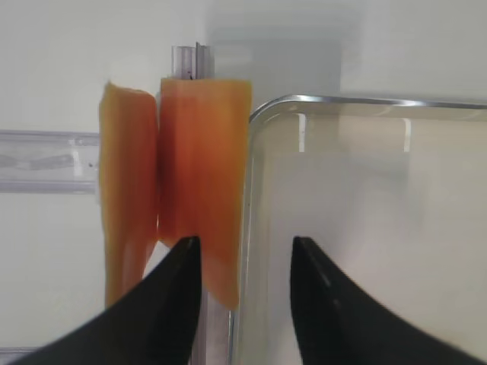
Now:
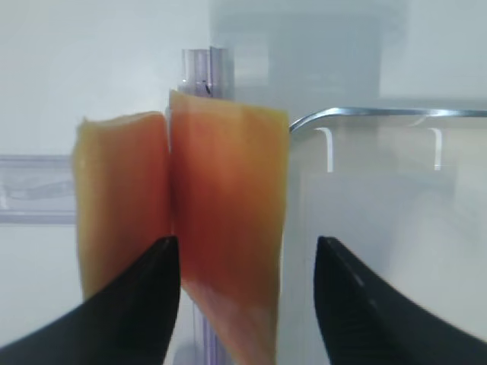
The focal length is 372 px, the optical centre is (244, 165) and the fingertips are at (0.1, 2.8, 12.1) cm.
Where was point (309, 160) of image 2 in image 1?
[275, 142]
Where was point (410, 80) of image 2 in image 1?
[367, 79]
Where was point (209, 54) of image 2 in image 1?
[195, 50]
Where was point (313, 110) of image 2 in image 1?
[278, 96]
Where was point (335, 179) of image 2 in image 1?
[299, 158]
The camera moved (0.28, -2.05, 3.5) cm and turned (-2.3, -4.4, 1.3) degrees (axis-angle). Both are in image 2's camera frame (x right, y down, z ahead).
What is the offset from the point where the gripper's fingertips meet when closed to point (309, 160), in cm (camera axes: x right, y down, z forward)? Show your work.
In image 1: (275, 142)
Lens distortion: small
Without the rotation = (275, 142) rotated by (2.3, 4.4, -1.3) degrees = (303, 126)
Disparity in y = 126 - 160 = -34 px
Pixels from centre = 126 - 165 = -39 px
Depth = (focal length × move down - pixels from centre × move ahead) / disparity = (372 × (-2.05) - (-39) × 3.5) / (-34) = (-762.6 - (-136.5)) / (-34) = -626.1 / (-34) = 18.4 cm
Right of the camera = (x - centre x) × depth / focal length = (309 - 244) × 18.4 / 372 = 3.2 cm
Down from the camera = (y - centre y) × depth / focal length = (160 - 165) × 18.4 / 372 = -0.2 cm
From the fingertips = (right, down, depth) - fingertips = (3.2, -0.2, 18.4) - (0.1, 2.8, 12.1) = (3.1, -3.0, 6.3) cm
Between the fingers? no
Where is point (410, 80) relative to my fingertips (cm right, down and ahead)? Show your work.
In image 1: (367, 79)
Lens distortion: small
Without the rotation = (367, 79) rotated by (2.3, 4.4, -1.3) degrees = (399, 57)
Disparity in y = 57 - 80 = -23 px
Pixels from centre = 57 - 165 = -108 px
Depth = (focal length × move down - pixels from centre × move ahead) / disparity = (372 × (-2.05) - (-108) × 3.5) / (-23) = (-762.6 - (-378)) / (-23) = -384.6 / (-23) = 16.7 cm
Right of the camera = (x - centre x) × depth / focal length = (410 - 244) × 16.7 / 372 = 7.5 cm
Down from the camera = (y - centre y) × depth / focal length = (80 - 165) × 16.7 / 372 = -3.8 cm
From the fingertips = (right, down, depth) - fingertips = (7.5, -3.8, 16.7) - (0.1, 2.8, 12.1) = (7.4, -6.6, 4.6) cm
Between the fingers? no
